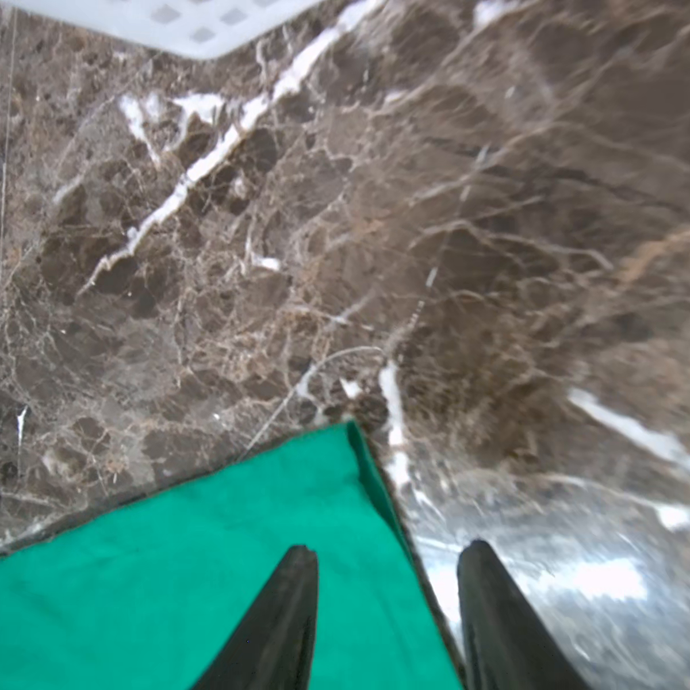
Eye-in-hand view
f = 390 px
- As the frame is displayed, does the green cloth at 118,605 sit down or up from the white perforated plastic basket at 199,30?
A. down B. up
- A. down
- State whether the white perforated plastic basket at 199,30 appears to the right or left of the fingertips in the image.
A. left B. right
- A. left
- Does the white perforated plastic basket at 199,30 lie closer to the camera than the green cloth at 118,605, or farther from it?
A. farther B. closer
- B. closer
